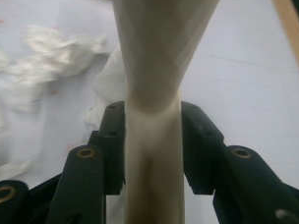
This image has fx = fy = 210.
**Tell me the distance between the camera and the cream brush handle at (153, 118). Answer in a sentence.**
The cream brush handle at (153, 118) sits about 9.4 cm away.

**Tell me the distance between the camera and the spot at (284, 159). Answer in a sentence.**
The spot at (284, 159) sits about 22.8 cm away.

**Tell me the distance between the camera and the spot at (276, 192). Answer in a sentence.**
The spot at (276, 192) sits about 5.7 cm away.

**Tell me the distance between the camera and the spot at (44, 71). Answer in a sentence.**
The spot at (44, 71) sits about 15.9 cm away.

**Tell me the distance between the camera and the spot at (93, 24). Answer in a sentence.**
The spot at (93, 24) sits about 19.5 cm away.

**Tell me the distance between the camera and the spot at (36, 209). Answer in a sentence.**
The spot at (36, 209) sits about 6.0 cm away.

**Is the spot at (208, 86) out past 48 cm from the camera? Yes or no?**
No.

